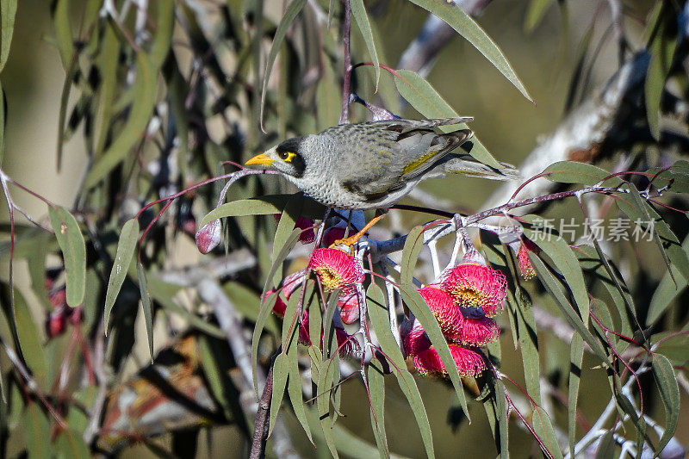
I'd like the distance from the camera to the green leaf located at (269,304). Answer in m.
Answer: 0.808m
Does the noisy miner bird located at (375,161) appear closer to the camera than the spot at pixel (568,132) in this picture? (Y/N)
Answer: Y
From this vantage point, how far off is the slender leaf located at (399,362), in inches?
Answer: 32.3in
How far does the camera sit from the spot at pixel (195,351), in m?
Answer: 1.292m
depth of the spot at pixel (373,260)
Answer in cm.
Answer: 87.5cm
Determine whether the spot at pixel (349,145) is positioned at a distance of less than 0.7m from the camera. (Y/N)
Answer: N
